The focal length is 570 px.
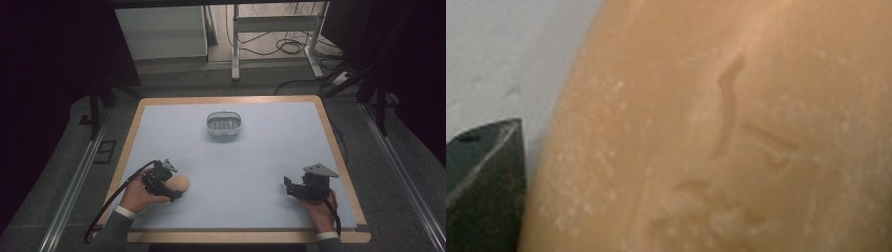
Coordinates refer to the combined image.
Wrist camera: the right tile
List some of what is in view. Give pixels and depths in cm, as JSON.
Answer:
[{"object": "soap bar", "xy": [725, 184], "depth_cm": 7.1}]

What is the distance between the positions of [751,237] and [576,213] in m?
0.024

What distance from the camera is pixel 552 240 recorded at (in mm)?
78

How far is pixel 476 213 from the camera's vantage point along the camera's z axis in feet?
0.252

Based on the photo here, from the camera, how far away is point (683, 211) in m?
0.071

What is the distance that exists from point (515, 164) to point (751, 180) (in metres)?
0.039

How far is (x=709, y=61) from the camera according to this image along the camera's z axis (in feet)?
0.244

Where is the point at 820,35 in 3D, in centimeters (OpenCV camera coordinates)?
(2.0, -1.2, 7.5)

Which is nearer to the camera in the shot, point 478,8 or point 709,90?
point 709,90

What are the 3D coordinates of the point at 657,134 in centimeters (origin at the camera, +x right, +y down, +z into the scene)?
(-0.2, 0.1, 7.4)

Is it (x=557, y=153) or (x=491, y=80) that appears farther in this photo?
(x=491, y=80)

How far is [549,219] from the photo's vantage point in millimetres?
79

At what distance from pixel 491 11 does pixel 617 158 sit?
5.3 cm

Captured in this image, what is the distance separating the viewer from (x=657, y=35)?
0.257 feet

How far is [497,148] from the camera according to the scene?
0.279 ft

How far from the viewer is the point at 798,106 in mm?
73

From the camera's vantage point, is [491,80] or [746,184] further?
[491,80]

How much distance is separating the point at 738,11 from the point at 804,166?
2.2cm
